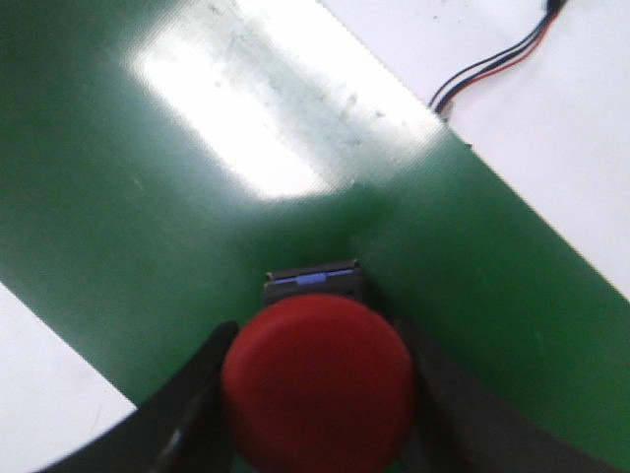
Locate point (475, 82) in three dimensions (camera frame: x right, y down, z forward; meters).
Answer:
(0.081, -0.071, 0.241)

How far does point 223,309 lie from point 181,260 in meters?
0.023

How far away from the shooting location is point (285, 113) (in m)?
0.173

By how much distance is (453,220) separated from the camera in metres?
0.174

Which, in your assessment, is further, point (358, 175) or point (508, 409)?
point (358, 175)

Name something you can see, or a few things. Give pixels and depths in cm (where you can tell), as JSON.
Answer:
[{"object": "cable", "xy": [491, 68]}, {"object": "red button", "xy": [316, 379], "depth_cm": 8.2}]

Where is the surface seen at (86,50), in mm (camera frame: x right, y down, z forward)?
(-80, -61, 173)

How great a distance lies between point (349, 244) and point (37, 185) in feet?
0.371

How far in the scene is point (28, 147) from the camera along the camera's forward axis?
6.83 inches

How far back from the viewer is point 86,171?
17.4cm

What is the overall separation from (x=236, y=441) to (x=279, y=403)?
1.2 centimetres

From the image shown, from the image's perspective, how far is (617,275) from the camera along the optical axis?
247mm

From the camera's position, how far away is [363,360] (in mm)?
83

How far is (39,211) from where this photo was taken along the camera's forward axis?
0.174 metres

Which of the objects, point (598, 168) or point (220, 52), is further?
point (598, 168)

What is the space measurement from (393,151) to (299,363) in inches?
4.23

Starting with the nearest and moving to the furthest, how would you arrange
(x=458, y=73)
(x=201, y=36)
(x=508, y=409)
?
(x=508, y=409) < (x=201, y=36) < (x=458, y=73)

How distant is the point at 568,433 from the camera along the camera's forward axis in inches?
6.98
